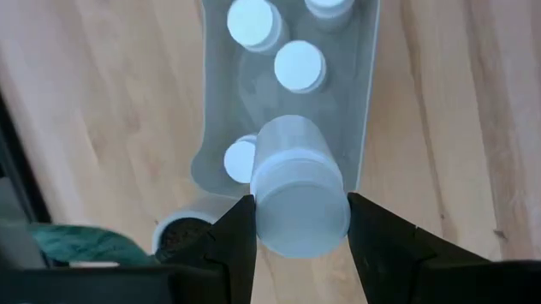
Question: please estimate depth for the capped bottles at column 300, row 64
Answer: Around 211 millimetres.

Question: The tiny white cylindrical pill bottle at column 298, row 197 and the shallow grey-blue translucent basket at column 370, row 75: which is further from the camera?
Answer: The shallow grey-blue translucent basket.

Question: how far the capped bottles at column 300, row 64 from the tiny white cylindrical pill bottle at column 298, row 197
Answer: Around 139 millimetres.

